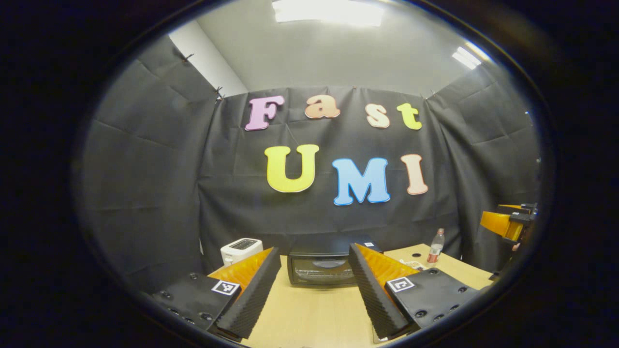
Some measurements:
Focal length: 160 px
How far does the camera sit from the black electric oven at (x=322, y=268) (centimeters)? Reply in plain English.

The camera is separated from the black electric oven at (x=322, y=268) by 48.7 centimeters.

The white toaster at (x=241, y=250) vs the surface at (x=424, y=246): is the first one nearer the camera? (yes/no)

yes

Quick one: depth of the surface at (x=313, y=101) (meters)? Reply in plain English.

The z-distance from the camera to the surface at (x=313, y=101) is 1.111 meters.

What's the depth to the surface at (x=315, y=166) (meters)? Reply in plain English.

The depth of the surface at (x=315, y=166) is 0.975 meters.

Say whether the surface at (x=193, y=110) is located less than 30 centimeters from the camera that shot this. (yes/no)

no

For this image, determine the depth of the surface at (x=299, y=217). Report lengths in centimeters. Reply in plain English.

The estimated depth of the surface at (x=299, y=217) from the camera is 90.5 centimeters.

